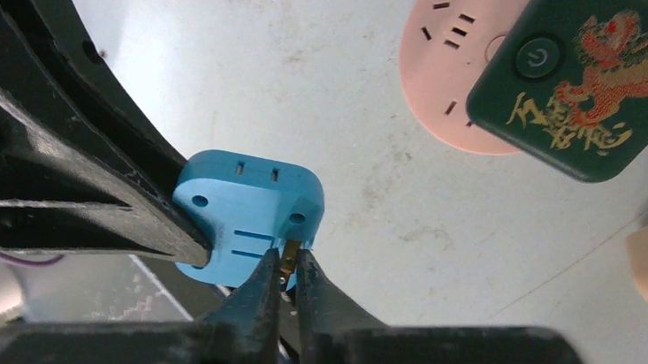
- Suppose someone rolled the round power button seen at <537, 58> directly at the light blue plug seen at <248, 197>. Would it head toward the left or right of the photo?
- Left.
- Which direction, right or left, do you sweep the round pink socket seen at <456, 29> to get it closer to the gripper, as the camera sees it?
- Left.
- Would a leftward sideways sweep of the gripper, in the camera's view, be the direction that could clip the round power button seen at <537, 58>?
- No.
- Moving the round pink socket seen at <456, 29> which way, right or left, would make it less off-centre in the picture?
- Left.
